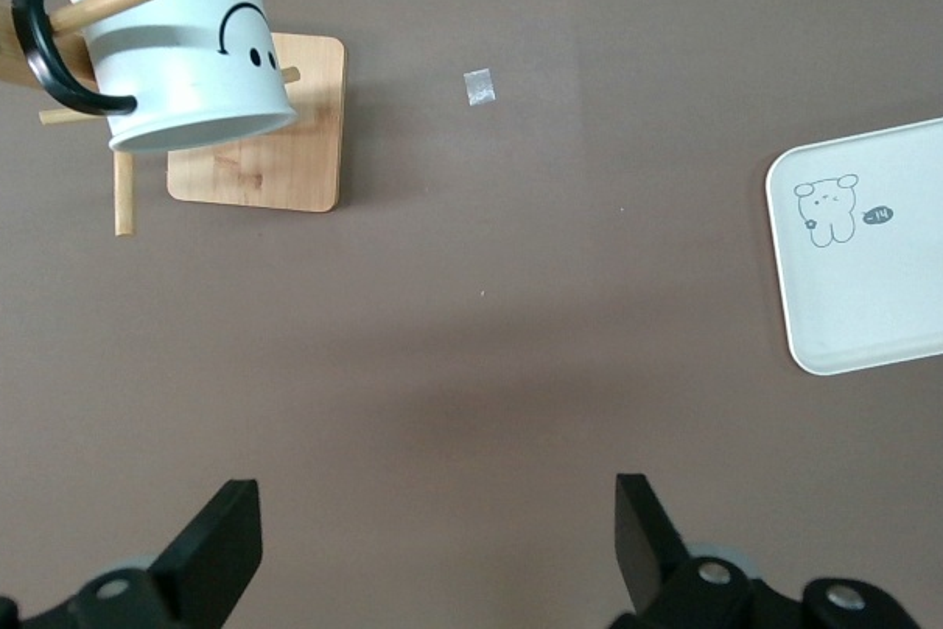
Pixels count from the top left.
Wrist camera view: which way, up or down, to aim the gripper at the white cup seen at <185, 61>?
Up

Sideways distance, fingertips to the white cup seen at <185, 61>?
Left 12.7 centimeters

Distance from the jaw tips to the white cup seen at <185, 61> along the approach axis?
Approximately 12.8 centimeters

